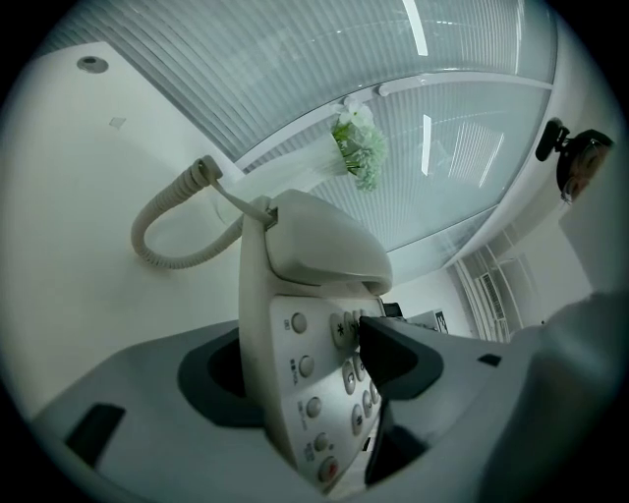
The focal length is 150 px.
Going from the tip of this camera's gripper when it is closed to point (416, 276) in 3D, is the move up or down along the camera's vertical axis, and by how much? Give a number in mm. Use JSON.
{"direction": "down", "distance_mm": 452}

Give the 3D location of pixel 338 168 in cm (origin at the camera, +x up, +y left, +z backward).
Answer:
(11.1, -3.2, -18.5)

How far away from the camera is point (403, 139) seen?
35.2cm

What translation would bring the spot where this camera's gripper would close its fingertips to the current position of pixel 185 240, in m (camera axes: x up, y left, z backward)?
(0.066, 0.179, -0.049)

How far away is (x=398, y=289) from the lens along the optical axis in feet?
8.645

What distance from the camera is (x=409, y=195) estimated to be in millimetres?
584

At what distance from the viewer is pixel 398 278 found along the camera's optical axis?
2091 mm

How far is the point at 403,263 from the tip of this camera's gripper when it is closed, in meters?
1.667

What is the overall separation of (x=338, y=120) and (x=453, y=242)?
189.2cm

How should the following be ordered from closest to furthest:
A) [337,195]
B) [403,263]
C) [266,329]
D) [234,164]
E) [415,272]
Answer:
[266,329]
[234,164]
[337,195]
[403,263]
[415,272]

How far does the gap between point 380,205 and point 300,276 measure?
663 mm

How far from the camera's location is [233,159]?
0.332 meters

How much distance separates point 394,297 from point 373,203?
103.27 inches

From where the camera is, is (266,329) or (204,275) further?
(204,275)

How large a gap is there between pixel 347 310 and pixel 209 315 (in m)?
0.181

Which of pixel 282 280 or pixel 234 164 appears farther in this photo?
pixel 234 164

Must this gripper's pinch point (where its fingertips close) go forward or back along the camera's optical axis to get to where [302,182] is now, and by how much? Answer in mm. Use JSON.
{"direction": "forward", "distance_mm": 92}

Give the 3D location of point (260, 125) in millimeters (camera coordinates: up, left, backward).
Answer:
(298, 128, -280)

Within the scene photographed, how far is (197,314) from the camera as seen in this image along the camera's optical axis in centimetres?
14.6

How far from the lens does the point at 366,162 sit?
0.160 metres

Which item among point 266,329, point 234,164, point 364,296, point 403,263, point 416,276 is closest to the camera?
point 266,329

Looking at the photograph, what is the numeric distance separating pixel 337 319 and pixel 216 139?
44.8 centimetres

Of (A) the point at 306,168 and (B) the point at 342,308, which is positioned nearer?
(B) the point at 342,308

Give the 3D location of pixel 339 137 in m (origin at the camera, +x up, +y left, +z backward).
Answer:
(0.141, -0.031, -0.157)

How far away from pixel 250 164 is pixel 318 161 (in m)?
0.262

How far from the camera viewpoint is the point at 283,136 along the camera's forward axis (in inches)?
11.79

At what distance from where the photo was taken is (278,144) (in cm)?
31.9
